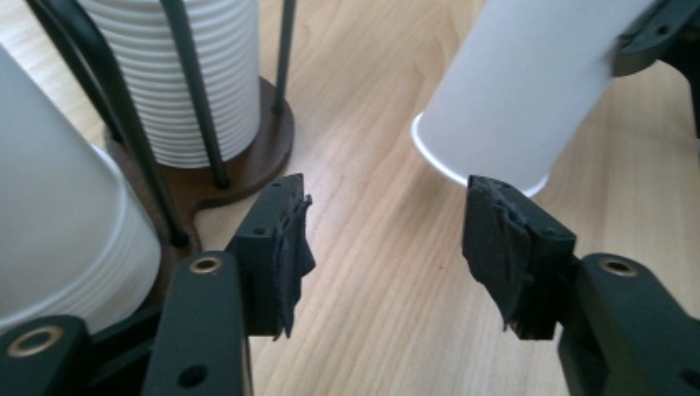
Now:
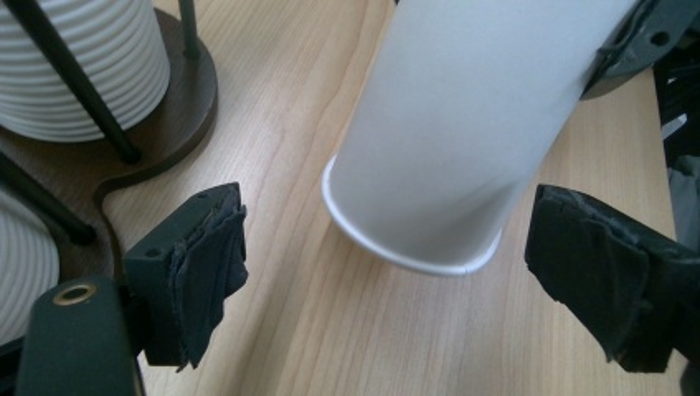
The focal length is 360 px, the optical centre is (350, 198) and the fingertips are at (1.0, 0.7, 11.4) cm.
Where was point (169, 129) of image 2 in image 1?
[253, 166]
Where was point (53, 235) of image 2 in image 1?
[159, 236]
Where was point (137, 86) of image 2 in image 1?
[237, 129]
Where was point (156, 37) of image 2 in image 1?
[255, 93]
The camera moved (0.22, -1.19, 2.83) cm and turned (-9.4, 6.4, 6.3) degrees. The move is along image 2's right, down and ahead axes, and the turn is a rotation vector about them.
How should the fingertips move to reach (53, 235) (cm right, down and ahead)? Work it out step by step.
In image 1: (159, 236)
Lens distortion: small
Corrected for the turn = (159, 236) rotated by (9.4, -6.4, -6.3) degrees = (109, 202)
Shift in x = 109 - 53 = 56 px
Pixels from centre = 109 - 350 = -241 px
Depth = (focal length · move right - pixels from centre · move ahead) / shift = (360 · 0.22 - (-241) · 2.83) / 56 = (79.2 - (-682.03)) / 56 = 761.23 / 56 = 13.6 cm
Right of the camera ≈ -11.4 cm
Down from the camera ≈ 1.4 cm
From the fingertips = (right, down, depth) - fingertips = (-11.4, 1.4, 13.6) - (1.0, 0.7, 11.4) = (-12.4, 0.7, 2.2) cm
Is that point where the fingertips would close? no
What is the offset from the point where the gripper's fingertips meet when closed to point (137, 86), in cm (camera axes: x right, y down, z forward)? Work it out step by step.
In image 1: (237, 129)
Lens distortion: small
Corrected for the turn = (237, 129) rotated by (9.4, -6.4, -6.3) degrees = (174, 77)
Shift in x = 174 - 137 = 37 px
Pixels from centre = 174 - 350 = -176 px
Depth = (focal length · move right - pixels from centre · move ahead) / shift = (360 · 0.22 - (-176) · 2.83) / 37 = (79.2 - (-498.08)) / 37 = 577.28 / 37 = 15.6 cm
Right of the camera = (x - centre x) · depth / focal length = (137 - 350) · 15.6 / 360 = -9.2 cm
Down from the camera = (y - centre y) · depth / focal length = (86 - 198) · 15.6 / 360 = -4.9 cm
From the fingertips = (right, down, depth) - fingertips = (-9.2, -4.9, 15.6) - (1.0, 0.7, 11.4) = (-10.2, -5.6, 4.2) cm
Is that point where the fingertips would close? no
